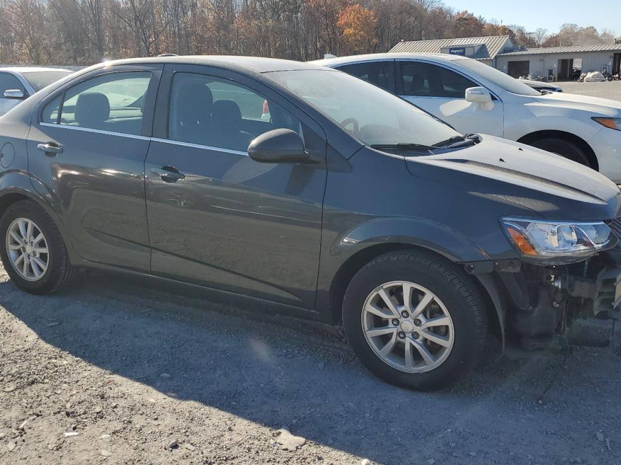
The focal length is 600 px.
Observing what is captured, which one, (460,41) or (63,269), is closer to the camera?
(63,269)

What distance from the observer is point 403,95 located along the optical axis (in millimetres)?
7779

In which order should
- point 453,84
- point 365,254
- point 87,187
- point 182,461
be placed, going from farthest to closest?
point 453,84 > point 87,187 > point 365,254 > point 182,461

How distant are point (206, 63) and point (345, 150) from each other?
4.01 ft

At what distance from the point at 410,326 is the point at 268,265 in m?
0.90

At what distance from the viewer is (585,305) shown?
3127 mm

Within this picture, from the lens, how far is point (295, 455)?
2.75 metres

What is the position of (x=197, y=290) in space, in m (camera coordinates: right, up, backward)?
(-0.74, -0.38, -3.87)

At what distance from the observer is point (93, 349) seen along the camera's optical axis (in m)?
3.79

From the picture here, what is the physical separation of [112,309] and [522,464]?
2991 mm

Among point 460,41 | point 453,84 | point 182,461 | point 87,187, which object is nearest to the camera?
point 182,461

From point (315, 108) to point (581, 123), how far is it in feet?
15.6

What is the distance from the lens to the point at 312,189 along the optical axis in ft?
11.0

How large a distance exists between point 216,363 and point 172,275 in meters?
0.70

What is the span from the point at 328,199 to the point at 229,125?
89 cm

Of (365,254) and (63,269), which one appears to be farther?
(63,269)

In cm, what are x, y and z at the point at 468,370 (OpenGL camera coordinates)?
(82, -72, -314)

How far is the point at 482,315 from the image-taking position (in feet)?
10.0

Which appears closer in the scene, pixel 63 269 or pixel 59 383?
pixel 59 383

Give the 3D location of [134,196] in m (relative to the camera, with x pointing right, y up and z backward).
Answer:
(-1.16, 0.24, -3.89)

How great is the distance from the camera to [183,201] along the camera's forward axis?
371 centimetres

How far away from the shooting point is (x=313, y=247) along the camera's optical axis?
133 inches

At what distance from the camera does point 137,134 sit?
13.0 feet
